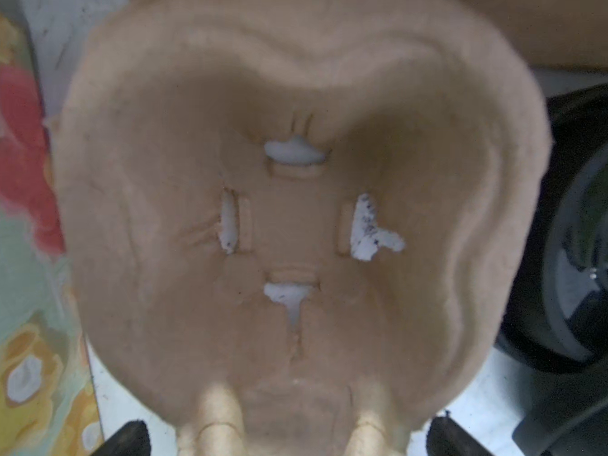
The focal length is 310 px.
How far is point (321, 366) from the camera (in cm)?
9.4
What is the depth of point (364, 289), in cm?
11.4
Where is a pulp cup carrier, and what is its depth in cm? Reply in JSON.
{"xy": [303, 222], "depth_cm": 11.4}
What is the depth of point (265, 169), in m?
0.109
